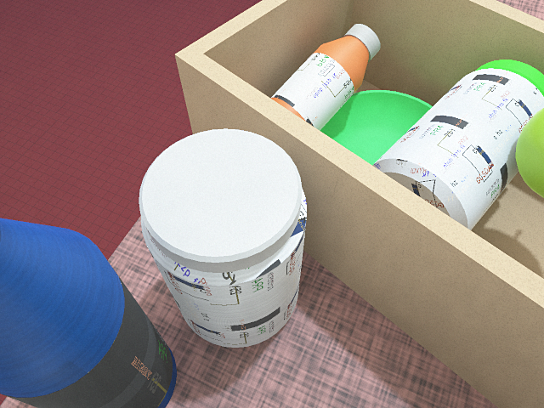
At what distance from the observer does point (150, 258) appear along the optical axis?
346mm

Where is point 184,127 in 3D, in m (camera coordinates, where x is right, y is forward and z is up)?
(-0.298, 1.508, 0.258)

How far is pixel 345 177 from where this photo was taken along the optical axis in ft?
0.799

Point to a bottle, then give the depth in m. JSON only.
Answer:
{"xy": [329, 76], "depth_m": 0.342}

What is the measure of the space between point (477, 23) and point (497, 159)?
12.5 cm

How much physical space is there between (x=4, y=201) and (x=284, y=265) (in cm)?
138.8

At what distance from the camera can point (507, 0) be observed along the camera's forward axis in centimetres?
53.0

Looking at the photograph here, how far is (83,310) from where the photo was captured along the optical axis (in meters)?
0.165

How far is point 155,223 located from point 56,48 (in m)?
1.835

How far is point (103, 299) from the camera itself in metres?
0.173

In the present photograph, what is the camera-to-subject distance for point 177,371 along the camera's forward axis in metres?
0.299

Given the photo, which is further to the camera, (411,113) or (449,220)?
(411,113)

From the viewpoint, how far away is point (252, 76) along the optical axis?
13.87 inches

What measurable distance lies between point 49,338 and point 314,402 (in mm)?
187

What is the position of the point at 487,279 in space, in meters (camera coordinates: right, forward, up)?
(0.103, 0.213, -0.036)

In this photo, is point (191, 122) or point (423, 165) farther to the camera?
point (191, 122)

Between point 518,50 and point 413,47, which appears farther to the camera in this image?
point 413,47

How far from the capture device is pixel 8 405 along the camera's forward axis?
28.8cm
